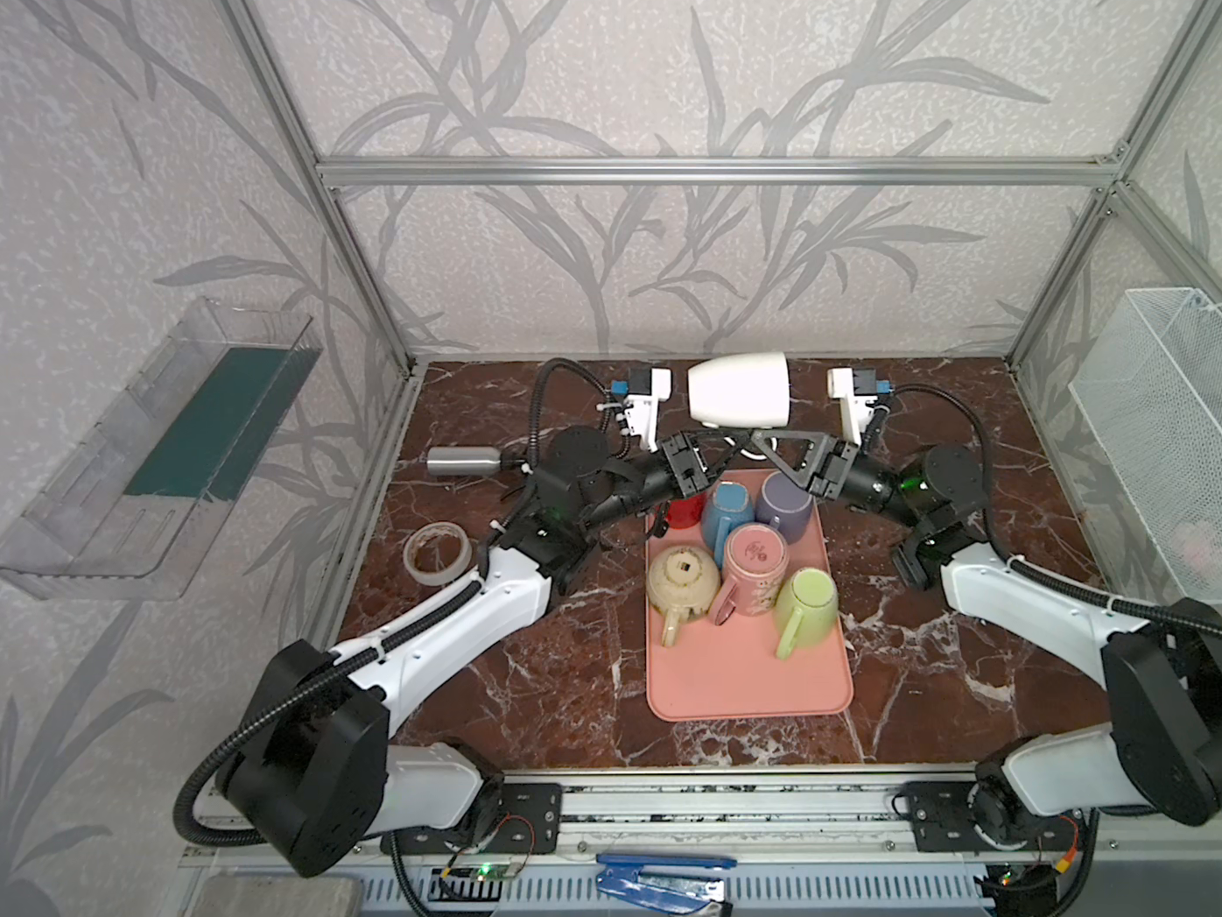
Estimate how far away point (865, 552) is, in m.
0.98
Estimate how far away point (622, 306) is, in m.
1.20
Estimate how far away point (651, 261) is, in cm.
112.1
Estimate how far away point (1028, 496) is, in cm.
104.7
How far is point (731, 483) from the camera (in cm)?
92.7
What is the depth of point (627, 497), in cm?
64.9
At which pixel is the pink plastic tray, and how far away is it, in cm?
(810, 552), 98.2 cm
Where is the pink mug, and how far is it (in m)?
(755, 550), 0.856 m
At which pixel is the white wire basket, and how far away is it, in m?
(1197, 481), 0.817 m
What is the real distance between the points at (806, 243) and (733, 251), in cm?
12.4
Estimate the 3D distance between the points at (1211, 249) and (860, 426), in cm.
56.9
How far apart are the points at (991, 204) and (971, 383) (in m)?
0.33
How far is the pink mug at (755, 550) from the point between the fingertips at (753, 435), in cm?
21.8
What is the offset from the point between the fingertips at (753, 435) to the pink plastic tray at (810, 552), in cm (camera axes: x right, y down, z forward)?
11.7, 18.6, 27.6
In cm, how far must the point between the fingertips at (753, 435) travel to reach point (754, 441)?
1.1
